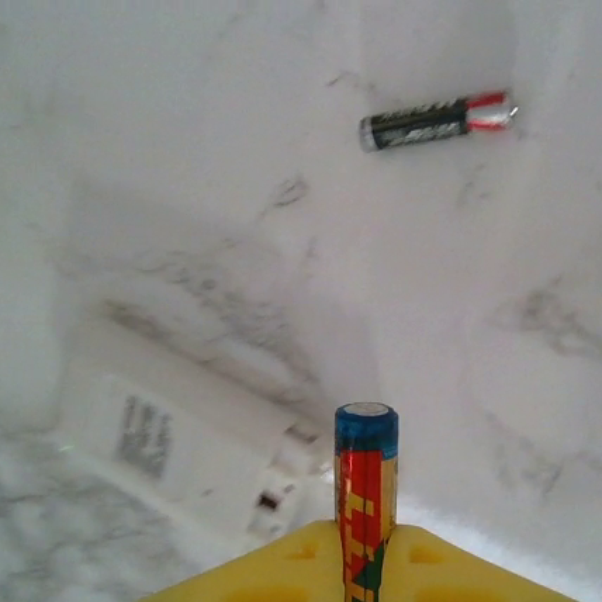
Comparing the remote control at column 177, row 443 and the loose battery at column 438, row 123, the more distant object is the remote control.
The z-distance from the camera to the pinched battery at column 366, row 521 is 8 cm.
